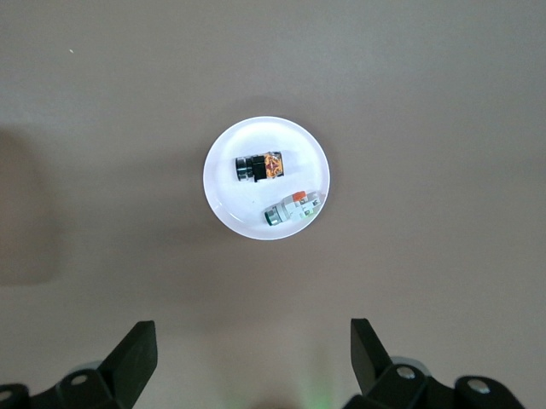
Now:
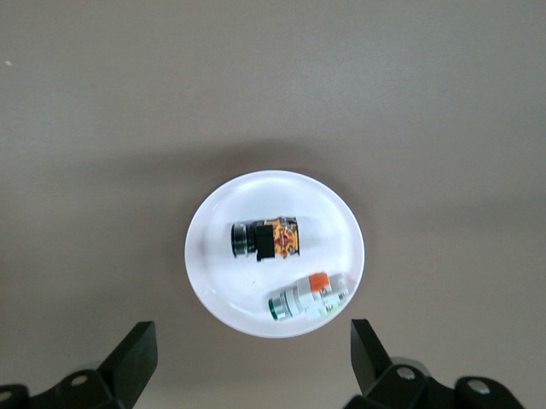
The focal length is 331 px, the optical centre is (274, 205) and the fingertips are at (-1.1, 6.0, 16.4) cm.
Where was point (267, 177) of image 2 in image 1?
[258, 122]
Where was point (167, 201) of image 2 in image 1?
[189, 144]
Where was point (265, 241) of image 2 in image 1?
[259, 167]
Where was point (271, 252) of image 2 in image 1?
[264, 175]
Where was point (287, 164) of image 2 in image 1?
[271, 113]
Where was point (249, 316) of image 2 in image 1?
[251, 227]
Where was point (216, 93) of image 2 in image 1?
[217, 64]
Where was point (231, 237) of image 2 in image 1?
[236, 166]
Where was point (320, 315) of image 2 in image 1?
[301, 218]
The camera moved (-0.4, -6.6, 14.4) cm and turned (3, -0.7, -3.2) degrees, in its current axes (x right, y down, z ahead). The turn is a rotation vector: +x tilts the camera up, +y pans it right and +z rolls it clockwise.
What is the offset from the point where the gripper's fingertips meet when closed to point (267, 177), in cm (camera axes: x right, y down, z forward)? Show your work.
In image 1: (258, 122)
Lens distortion: small
Without the rotation = (258, 122) rotated by (-3, 0.7, 3.2) degrees = (266, 140)
Disparity in y = 140 - 177 = -37 px
Pixels from centre = 140 - 205 = -65 px
Depth = (focal length * move down - pixels from centre * move ahead) / disparity = (331 * (-6.6) - (-65) * 14.4) / (-37) = (-2184.6 - (-936)) / (-37) = -1248.6 / (-37) = 33.7 cm
Right of the camera = (x - centre x) * depth / focal length = (267 - 274) * 33.7 / 331 = -0.7 cm
Down from the camera = (y - centre y) * depth / focal length = (177 - 205) * 33.7 / 331 = -2.9 cm
Offset = (right, down, depth) - fingertips = (-0.7, -2.9, 33.7) - (-1.1, 6.0, 16.4) = (0.4, -8.9, 17.3) cm
Would closing now pinch that exact spot? no
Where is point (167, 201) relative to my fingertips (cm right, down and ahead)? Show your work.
In image 1: (189, 144)
Lens distortion: small
Without the rotation = (189, 144) rotated by (-3, 0.7, 3.2) degrees = (197, 157)
Disparity in y = 157 - 201 = -44 px
Pixels from centre = 157 - 205 = -48 px
Depth = (focal length * move down - pixels from centre * move ahead) / disparity = (331 * (-6.6) - (-48) * 14.4) / (-44) = (-2184.6 - (-691.2)) / (-44) = -1493.4 / (-44) = 33.9 cm
Right of the camera = (x - centre x) * depth / focal length = (167 - 274) * 33.9 / 331 = -11.0 cm
Down from the camera = (y - centre y) * depth / focal length = (201 - 205) * 33.9 / 331 = -0.4 cm
Offset = (right, down, depth) - fingertips = (-11.0, -0.4, 33.9) - (-1.1, 6.0, 16.4) = (-9.9, -6.4, 17.5) cm
Would closing now pinch that exact spot? no
